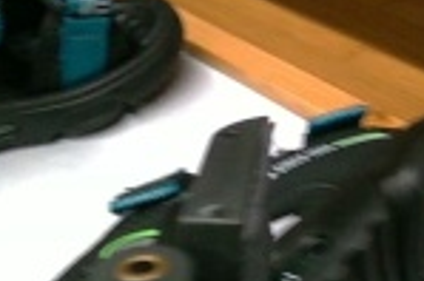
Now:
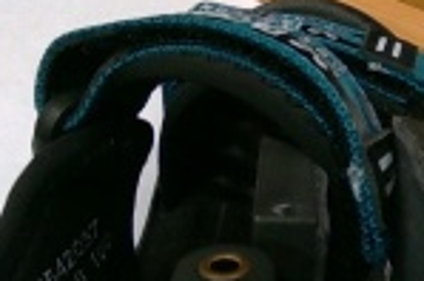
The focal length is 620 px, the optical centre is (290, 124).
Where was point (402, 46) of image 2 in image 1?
out of view
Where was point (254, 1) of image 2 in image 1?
out of view
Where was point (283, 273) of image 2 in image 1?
on the gripper
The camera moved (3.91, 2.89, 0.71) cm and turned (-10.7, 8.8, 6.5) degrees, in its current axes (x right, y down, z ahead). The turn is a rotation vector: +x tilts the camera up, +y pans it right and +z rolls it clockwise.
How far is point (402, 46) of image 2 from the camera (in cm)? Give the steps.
Same point in image 1: out of view, so can't triangulate
Depth by eye ~ 13.2 cm
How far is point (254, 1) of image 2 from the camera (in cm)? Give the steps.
Same point in image 1: out of view, so can't triangulate
Depth by eye ~ 25.0 cm
